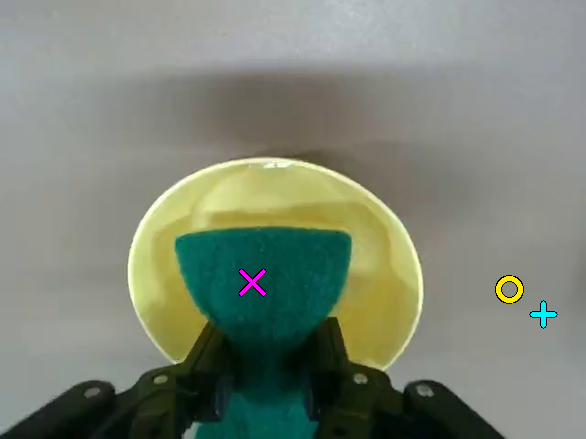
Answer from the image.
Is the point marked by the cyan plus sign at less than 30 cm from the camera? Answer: Yes.
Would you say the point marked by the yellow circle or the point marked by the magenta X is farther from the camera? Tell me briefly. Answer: Farther: the point marked by the yellow circle
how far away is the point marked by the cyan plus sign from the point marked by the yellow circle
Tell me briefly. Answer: About 2.6 cm apart.
